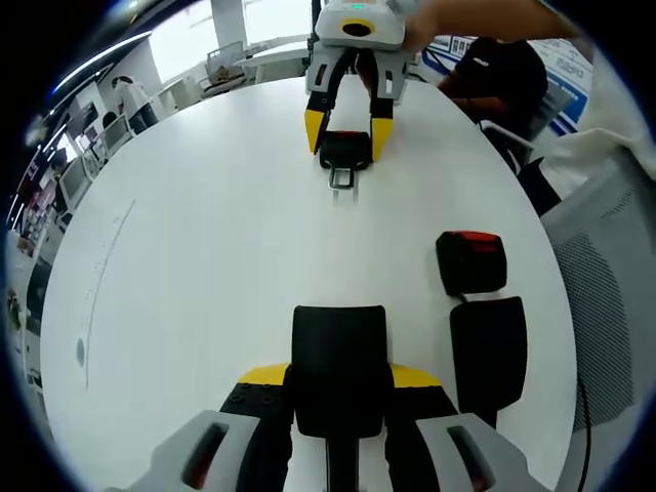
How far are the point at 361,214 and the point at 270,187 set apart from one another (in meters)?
0.09

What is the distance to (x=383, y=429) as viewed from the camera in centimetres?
10.3

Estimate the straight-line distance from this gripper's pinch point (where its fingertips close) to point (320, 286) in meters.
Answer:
0.06

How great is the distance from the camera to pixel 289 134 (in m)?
0.24

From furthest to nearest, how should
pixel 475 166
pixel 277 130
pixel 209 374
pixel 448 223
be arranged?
pixel 277 130, pixel 475 166, pixel 448 223, pixel 209 374

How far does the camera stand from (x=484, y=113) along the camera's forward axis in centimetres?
32.7

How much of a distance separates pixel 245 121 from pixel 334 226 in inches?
10.80

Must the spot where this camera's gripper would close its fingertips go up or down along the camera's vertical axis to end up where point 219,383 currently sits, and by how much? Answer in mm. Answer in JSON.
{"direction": "down", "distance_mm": 26}

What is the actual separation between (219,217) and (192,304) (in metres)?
0.09

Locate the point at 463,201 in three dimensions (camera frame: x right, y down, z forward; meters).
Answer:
(0.127, -0.061, 0.187)

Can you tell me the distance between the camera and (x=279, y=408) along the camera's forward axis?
0.07m

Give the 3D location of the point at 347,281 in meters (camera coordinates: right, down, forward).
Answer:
(0.007, 0.014, 0.151)

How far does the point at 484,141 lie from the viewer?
25.4 cm

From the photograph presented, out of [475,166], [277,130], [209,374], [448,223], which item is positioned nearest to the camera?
[209,374]

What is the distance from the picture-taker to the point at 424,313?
0.14 metres

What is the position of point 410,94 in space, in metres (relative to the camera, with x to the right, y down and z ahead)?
(0.150, -0.346, 0.333)

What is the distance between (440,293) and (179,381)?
0.684ft

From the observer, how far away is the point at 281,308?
14.2cm

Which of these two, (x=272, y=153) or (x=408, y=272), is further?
(x=272, y=153)

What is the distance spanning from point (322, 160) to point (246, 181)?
8.2cm

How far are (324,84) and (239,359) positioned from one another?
25.8 centimetres

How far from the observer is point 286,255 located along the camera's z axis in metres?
0.16

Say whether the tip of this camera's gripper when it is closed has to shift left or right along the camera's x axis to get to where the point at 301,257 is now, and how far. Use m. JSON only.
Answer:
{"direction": "left", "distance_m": 0.030}

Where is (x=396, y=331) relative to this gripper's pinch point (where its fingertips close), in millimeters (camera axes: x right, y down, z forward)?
(35, -13, 18)

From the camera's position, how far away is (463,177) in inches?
8.05

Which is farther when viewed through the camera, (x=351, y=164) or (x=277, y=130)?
(x=277, y=130)
